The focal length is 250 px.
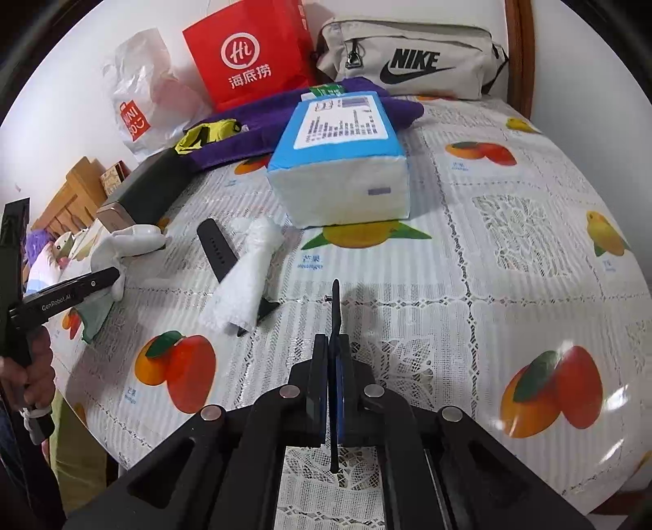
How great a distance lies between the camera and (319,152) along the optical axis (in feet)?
0.470

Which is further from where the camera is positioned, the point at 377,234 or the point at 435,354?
the point at 377,234

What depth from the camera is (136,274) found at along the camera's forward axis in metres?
0.205

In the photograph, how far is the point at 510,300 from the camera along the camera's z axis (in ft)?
0.395

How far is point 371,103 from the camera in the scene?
186mm

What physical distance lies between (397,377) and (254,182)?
232 mm

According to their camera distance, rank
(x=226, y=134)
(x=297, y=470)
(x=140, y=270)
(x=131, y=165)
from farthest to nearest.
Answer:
1. (x=131, y=165)
2. (x=226, y=134)
3. (x=140, y=270)
4. (x=297, y=470)

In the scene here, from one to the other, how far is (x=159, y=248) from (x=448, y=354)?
0.272 metres

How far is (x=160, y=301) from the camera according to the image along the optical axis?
0.175m

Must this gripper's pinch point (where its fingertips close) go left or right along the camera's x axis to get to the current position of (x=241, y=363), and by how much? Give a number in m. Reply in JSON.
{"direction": "left", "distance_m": 0.053}

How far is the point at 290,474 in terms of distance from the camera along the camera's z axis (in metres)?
0.092

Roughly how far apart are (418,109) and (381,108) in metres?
0.106

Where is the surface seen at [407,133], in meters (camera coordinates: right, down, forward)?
(0.091, -0.172, 0.256)

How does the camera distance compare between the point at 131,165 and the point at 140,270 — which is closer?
the point at 140,270

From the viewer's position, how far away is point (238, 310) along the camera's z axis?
0.462 ft

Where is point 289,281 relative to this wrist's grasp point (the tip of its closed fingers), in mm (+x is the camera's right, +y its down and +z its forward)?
(-28, -34, 30)

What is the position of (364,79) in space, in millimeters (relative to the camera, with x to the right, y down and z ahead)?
(56, -337, 326)

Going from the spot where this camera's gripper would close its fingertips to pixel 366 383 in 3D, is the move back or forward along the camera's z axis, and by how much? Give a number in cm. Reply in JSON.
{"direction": "back", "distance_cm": 4.4}

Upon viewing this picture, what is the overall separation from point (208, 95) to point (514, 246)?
0.656 m

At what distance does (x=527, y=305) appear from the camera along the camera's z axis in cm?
11.6

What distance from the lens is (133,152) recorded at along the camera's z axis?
0.450 m

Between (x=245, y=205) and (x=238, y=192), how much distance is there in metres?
0.032

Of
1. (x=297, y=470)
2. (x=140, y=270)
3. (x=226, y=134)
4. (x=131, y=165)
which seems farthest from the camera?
(x=131, y=165)

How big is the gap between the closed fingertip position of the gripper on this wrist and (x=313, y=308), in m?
0.027

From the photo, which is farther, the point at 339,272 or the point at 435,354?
the point at 339,272

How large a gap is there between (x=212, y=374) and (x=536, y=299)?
203 mm

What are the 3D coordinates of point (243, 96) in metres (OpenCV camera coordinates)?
(-0.184, -0.381, 0.402)
